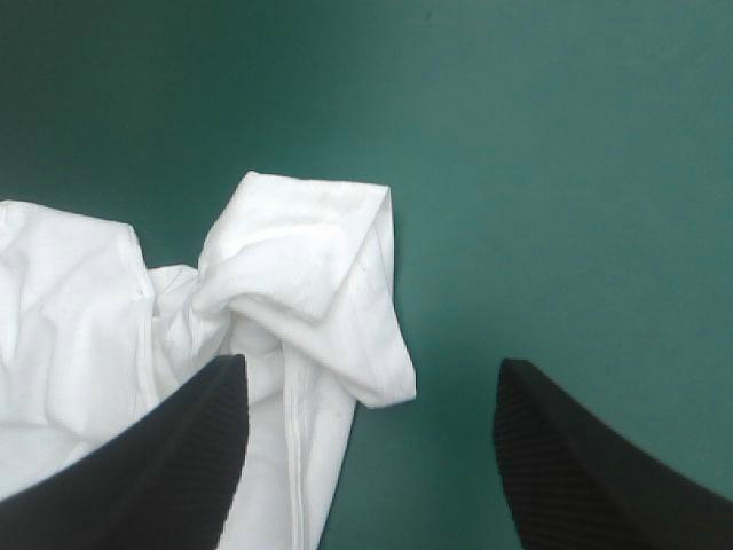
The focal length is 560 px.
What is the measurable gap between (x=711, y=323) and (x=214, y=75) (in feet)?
0.922

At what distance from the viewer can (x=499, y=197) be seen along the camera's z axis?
0.284m

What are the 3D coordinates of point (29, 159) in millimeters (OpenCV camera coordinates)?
(-192, -51, 327)

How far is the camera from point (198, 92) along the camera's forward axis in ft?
1.042

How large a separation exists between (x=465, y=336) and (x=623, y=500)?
207 millimetres

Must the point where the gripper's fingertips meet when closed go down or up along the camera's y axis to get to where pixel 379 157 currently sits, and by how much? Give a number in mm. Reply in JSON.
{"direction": "up", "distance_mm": 80}

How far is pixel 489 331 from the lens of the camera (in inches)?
10.81

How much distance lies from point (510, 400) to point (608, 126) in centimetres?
21.4

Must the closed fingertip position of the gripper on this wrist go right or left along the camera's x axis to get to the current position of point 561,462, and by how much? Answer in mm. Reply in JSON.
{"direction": "right", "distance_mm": 28}

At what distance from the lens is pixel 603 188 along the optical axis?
27.7 cm

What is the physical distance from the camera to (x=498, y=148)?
11.33 inches

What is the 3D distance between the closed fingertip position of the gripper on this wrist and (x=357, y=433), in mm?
166

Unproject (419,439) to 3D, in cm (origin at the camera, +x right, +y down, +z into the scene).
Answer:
(2.6, 9.2, 27.3)

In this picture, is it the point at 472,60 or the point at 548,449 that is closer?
the point at 548,449

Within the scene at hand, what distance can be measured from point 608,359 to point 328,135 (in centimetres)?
17.8

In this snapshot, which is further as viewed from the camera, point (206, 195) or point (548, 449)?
point (206, 195)

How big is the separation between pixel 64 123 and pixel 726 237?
1.155 feet

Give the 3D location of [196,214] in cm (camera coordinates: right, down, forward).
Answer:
(-9.2, -1.8, 30.7)

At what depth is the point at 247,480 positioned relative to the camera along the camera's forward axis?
0.279 metres

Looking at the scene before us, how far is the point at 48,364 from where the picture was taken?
0.953 ft

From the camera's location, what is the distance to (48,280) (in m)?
0.306

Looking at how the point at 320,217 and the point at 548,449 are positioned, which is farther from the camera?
the point at 320,217

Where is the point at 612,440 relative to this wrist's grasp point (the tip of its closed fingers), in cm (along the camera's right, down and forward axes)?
(3.6, -0.3, -3.5)

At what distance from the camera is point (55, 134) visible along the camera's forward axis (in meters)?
0.327

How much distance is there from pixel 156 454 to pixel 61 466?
0.249 m
